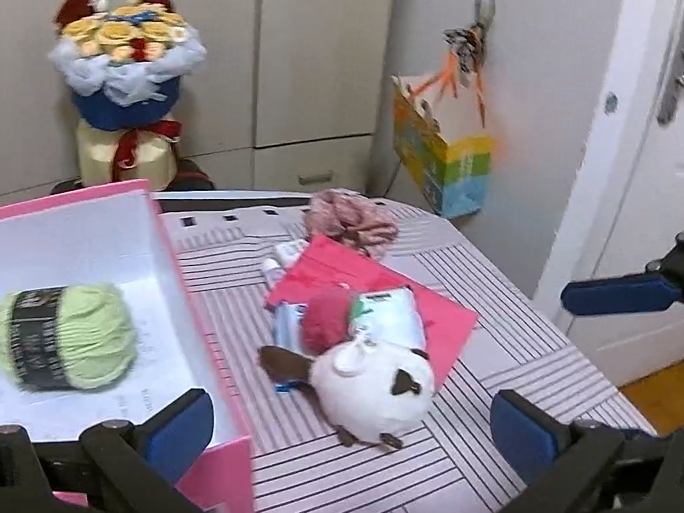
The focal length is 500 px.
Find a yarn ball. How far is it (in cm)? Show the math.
Position in the image: (325, 324)
Edge pixels: (321, 353), (329, 288)
Span in the image = sqrt((329 - 321)^2 + (353 - 288)^2) = 65 px
Physical span: about 5.0 cm
Depth = focal length * physical span / span in the image = 500 * 5.0 / 65 = 38.5 cm
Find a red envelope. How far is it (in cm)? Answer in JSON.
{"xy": [328, 264], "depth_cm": 47.8}
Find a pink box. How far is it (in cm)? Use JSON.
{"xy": [95, 234], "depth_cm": 41.4}
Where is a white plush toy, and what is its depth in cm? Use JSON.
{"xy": [372, 387], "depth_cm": 33.4}
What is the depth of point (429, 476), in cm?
34.4
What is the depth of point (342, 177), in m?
1.369
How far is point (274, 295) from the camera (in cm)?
46.4
